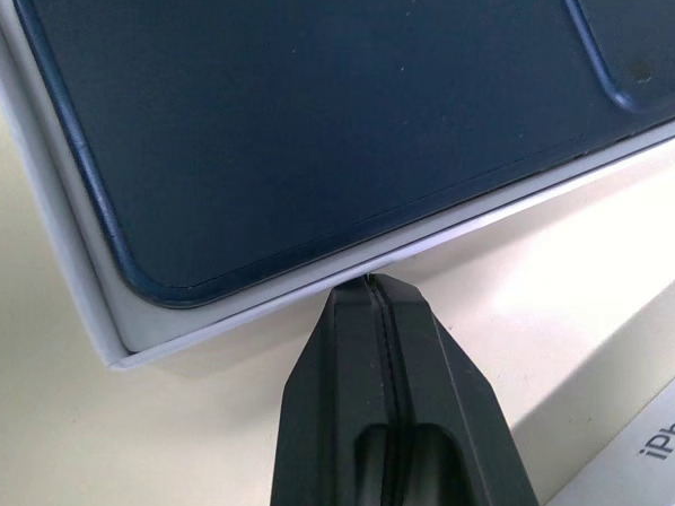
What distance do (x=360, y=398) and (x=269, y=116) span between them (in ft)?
0.194

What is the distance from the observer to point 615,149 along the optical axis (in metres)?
0.112

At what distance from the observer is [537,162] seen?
103 mm

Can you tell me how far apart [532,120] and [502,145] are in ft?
0.035

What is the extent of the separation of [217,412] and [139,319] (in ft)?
0.111

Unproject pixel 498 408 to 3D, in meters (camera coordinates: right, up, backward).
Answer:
(0.022, -0.022, -0.062)

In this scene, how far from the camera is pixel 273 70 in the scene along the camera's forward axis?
0.303ft

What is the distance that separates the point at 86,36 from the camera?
0.286 feet

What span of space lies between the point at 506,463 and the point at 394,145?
64 millimetres

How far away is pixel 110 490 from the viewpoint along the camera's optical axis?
0.324 feet

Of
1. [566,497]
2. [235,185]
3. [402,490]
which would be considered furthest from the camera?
[566,497]

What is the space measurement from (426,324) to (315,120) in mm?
47

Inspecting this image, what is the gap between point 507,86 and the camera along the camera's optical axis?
0.103 m

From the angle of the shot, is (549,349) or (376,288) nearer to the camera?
(376,288)

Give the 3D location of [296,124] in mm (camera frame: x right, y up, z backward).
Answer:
(-9, 26, -92)

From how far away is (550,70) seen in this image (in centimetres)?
10.6

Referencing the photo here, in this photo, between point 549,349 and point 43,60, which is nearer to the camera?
point 43,60

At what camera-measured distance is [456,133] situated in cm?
9.8

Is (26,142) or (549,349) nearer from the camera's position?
(26,142)

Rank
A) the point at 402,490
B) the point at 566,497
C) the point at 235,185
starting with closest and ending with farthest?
the point at 402,490 < the point at 235,185 < the point at 566,497

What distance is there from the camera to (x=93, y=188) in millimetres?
84

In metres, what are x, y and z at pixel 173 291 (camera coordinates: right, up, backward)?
(-0.031, -0.007, -0.084)
